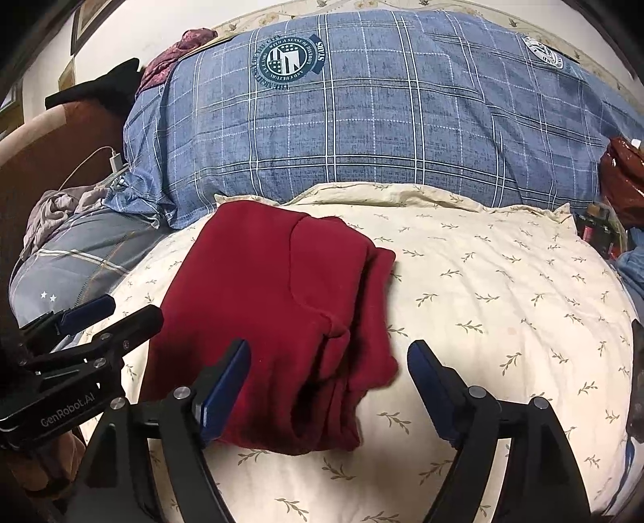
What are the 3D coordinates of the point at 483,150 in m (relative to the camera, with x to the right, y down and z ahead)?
(0.278, -0.212, 0.327)

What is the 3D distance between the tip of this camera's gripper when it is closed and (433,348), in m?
0.101

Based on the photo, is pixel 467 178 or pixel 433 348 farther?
pixel 467 178

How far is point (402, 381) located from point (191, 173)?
0.554 meters

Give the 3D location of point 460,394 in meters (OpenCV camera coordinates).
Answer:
(0.048, 0.043, 0.069)

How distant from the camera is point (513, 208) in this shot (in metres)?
0.352

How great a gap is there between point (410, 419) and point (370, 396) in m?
0.034

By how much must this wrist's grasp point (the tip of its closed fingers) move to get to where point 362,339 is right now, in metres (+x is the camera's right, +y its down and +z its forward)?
(0.027, 0.013, 0.046)

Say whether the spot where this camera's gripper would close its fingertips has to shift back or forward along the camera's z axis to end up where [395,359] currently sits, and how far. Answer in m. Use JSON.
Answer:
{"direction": "forward", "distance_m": 0.049}

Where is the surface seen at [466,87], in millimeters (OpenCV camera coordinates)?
(251, -327, 291)

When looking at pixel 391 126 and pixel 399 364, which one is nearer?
pixel 399 364

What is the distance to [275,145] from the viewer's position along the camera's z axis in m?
0.414

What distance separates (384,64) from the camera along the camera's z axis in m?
0.319

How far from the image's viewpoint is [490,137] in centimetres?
31.2

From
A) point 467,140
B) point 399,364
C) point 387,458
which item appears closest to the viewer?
point 387,458

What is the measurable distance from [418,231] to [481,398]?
29.1cm

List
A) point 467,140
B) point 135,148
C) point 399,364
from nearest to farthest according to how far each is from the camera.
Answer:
point 399,364
point 467,140
point 135,148

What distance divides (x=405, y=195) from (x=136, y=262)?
562 mm

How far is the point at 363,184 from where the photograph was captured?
15.98 inches

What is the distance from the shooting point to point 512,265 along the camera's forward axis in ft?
0.776

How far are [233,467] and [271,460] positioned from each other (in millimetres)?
31

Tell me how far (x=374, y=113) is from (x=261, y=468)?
491 millimetres

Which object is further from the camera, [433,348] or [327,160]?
[327,160]

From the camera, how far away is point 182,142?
1.462ft

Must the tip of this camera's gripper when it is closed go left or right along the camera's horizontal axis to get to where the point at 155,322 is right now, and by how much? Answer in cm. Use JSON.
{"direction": "left", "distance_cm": 10.7}

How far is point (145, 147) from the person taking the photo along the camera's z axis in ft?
1.466

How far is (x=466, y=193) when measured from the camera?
0.372m
